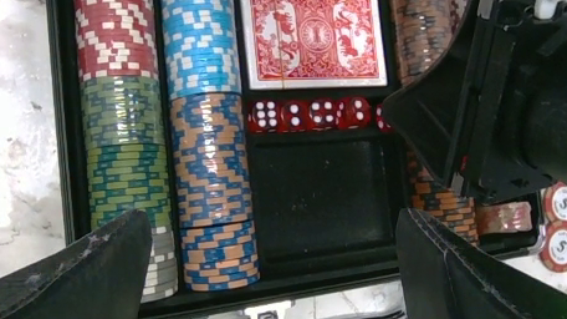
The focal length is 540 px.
Is the red die at (262, 109) less than 0.09 m from the gripper's fingertips?
Options: No | Yes
Answer: No
